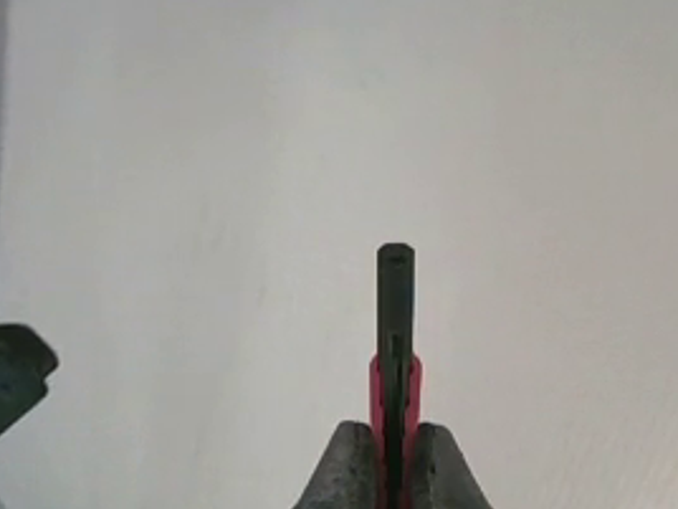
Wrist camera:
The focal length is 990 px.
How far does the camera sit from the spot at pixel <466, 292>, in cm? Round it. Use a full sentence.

From where the picture was taken, the spot at pixel <466, 292> is about 28 cm away.

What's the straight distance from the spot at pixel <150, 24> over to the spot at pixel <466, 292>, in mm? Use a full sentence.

The distance separating the spot at pixel <150, 24> and the spot at pixel <466, 292> is roughly 194 mm.

